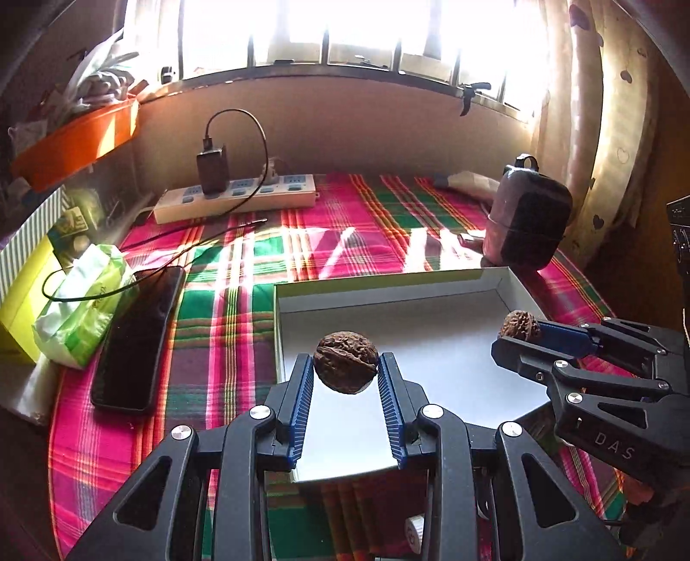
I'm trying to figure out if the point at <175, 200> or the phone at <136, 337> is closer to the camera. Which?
Out of the point at <175, 200> and the phone at <136, 337>, closest to the camera is the phone at <136, 337>.
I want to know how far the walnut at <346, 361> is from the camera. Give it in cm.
The distance between the lens and the walnut at <346, 361> is 11.1 centimetres.
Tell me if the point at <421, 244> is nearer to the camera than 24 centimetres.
No
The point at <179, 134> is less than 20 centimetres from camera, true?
No
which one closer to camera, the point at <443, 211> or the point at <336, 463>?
The point at <443, 211> and the point at <336, 463> differ in depth, and the closer of them is the point at <336, 463>.
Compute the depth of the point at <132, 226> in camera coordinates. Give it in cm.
From where the picture was taken, the point at <132, 226> is about 32.6 centimetres away.
